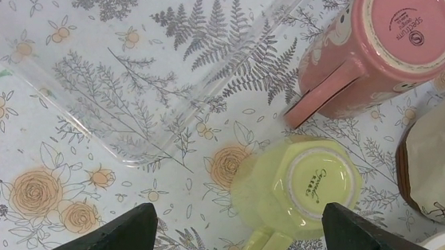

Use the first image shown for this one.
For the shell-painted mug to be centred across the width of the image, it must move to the left.
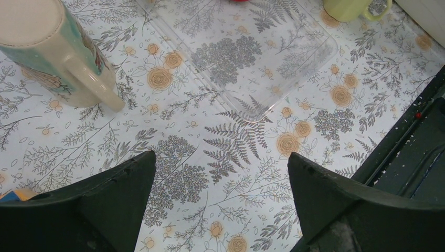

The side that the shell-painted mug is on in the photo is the left.
